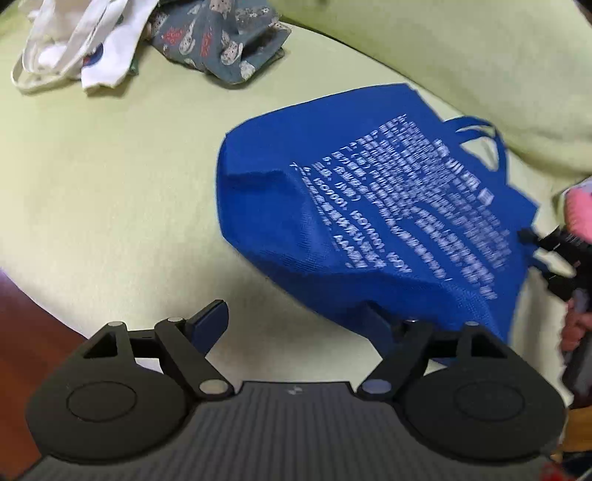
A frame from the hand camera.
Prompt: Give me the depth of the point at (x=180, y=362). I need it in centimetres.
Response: 7 cm

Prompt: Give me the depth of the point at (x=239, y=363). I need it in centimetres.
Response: 20 cm

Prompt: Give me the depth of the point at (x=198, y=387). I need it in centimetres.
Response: 6 cm

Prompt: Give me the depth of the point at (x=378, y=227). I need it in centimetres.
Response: 26 cm

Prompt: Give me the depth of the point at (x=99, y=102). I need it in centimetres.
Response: 25 cm

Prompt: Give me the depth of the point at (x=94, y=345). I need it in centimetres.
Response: 8 cm

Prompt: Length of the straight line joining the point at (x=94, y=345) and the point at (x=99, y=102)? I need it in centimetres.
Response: 33 cm

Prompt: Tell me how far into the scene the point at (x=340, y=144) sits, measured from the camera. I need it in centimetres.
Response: 29 cm

